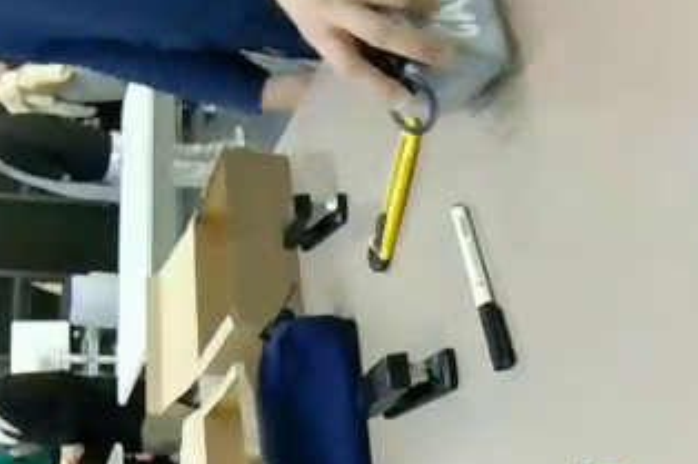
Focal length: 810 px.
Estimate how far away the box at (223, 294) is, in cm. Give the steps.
True size ≈ 25.3 cm
Endpoints: (223, 154), (223, 371)
Size in pixels = 371 − 154 = 217 px
Depth = focal length × true size ÷ size in pixels = 810 × 25.3 ÷ 217 = 94.4 cm
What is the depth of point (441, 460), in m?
0.59
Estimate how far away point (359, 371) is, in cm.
71.9
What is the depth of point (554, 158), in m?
0.49
